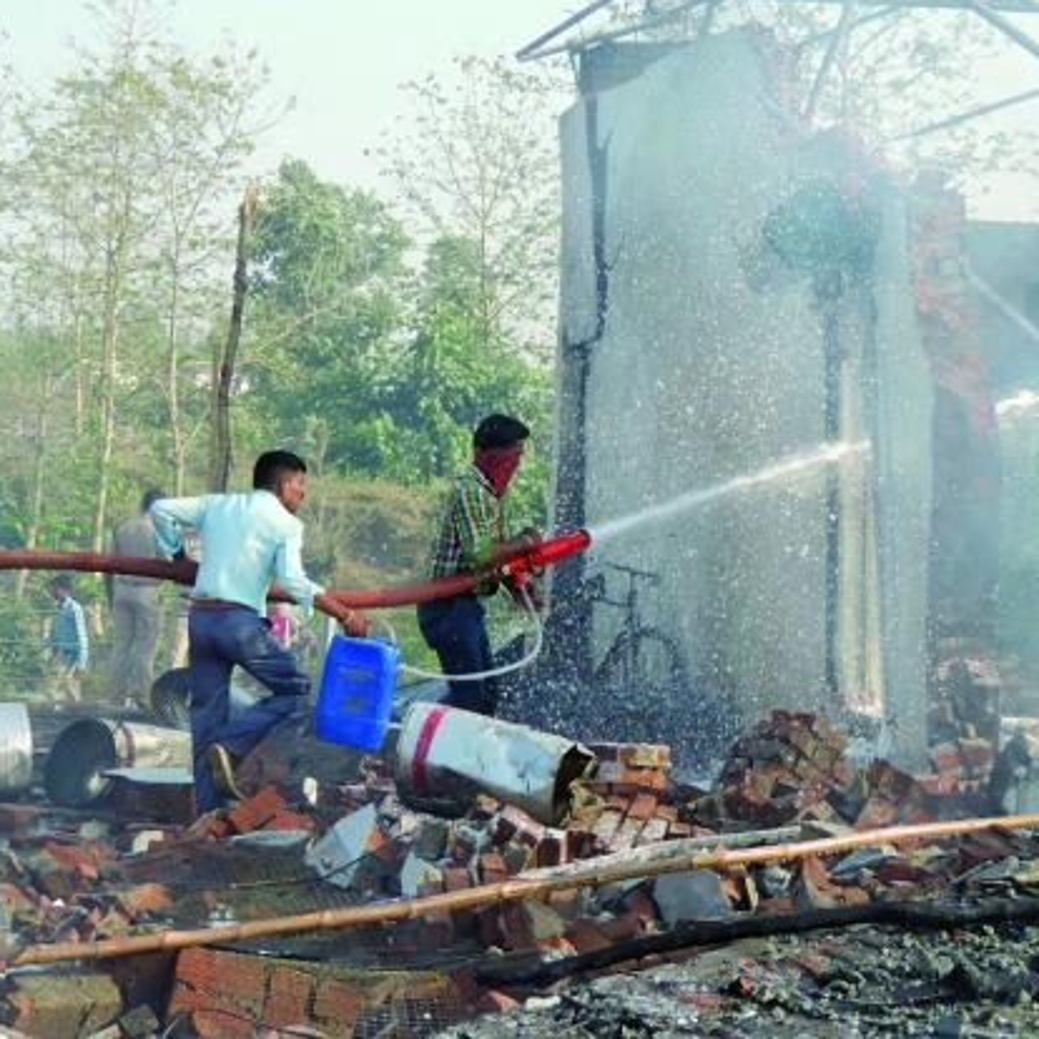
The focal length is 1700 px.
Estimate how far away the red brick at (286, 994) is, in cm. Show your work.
Endpoints: (289, 967), (289, 1025)
Actual span ≈ 15.8 cm
Span in the image = 1025 - 967 = 58 px
Depth = focal length * actual span / span in the image = 1700 * 15.8 / 58 = 463.1 cm
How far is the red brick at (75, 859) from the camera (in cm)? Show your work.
Endpoints: (41, 855), (101, 863)
Actual span ≈ 22.0 cm
Span in the image = sqrt((101 - 41)^2 + (863 - 855)^2) = 61 px
Depth = focal length * actual span / span in the image = 1700 * 22.0 / 61 = 613.1 cm
